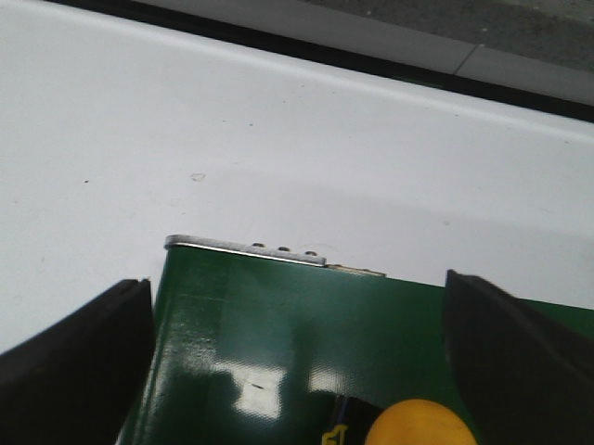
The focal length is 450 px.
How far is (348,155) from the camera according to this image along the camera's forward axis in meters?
0.338

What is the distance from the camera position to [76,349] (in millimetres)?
77

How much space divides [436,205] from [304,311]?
158mm

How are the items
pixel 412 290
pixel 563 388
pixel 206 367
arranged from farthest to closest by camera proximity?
pixel 412 290 → pixel 206 367 → pixel 563 388

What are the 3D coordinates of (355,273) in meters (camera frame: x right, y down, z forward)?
(0.029, 0.037, 0.233)

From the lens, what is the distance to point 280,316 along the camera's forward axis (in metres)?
0.219

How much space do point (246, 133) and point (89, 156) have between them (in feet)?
0.347

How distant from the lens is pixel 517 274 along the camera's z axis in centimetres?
32.5

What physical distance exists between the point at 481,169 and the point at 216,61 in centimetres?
22.0

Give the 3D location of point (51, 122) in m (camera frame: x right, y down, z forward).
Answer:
(-0.165, -0.053, 0.307)

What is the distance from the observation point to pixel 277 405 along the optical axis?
0.673 feet

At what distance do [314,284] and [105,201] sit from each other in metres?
0.154

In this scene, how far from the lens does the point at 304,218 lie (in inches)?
12.33

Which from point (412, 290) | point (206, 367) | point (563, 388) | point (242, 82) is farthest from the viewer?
point (242, 82)

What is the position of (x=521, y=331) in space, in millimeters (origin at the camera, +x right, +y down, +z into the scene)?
(40, 23, 83)

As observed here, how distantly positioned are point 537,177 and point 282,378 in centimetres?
26.7

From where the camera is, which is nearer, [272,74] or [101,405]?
[101,405]

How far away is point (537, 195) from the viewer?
0.354 meters

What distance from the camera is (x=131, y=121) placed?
31.8cm

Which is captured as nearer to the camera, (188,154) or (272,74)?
(188,154)

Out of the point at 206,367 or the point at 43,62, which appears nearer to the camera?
the point at 206,367

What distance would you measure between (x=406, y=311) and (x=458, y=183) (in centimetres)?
15.0

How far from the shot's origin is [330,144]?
13.37 inches
